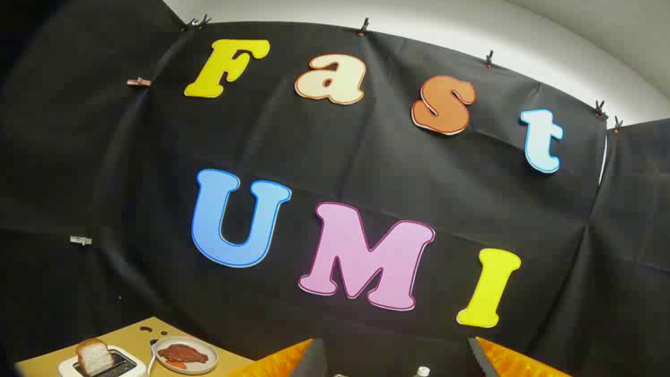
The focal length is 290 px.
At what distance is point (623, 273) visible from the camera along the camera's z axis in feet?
1.892

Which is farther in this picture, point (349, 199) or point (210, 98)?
point (210, 98)

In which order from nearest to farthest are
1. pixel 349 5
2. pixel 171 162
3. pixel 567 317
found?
pixel 567 317
pixel 171 162
pixel 349 5

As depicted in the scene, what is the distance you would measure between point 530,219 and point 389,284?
52.5 centimetres

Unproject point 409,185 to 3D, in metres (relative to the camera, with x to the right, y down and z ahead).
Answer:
(0.219, -0.013, 0.861)

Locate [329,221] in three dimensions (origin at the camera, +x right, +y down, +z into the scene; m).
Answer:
(-0.019, 0.109, 0.862)

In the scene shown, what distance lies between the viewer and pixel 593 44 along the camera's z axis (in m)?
1.034

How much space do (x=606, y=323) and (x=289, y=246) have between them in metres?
1.103

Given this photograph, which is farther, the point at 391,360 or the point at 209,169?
the point at 209,169

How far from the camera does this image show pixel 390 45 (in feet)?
3.255

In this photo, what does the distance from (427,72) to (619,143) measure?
0.869m

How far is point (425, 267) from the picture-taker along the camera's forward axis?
805mm

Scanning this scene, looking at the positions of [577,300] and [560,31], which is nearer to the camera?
[577,300]

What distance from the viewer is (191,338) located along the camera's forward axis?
765mm

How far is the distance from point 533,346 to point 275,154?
1.166 metres

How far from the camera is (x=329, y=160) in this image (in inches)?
35.66

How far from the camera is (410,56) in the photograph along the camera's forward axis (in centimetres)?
97.4

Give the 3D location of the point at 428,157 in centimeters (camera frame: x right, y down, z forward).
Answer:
(28.5, -11.5, 87.7)

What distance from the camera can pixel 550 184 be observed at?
0.818 metres

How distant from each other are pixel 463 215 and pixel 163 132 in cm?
115.0

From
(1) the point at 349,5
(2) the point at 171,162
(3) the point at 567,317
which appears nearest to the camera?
(3) the point at 567,317

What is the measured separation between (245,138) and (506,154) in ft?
2.848

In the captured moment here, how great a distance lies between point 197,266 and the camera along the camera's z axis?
35.01 inches
